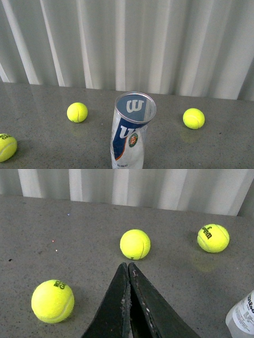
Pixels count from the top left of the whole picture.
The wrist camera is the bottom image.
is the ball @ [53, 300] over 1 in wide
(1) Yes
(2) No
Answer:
(1) Yes
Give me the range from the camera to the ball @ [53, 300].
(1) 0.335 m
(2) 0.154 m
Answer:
(1) 0.335 m
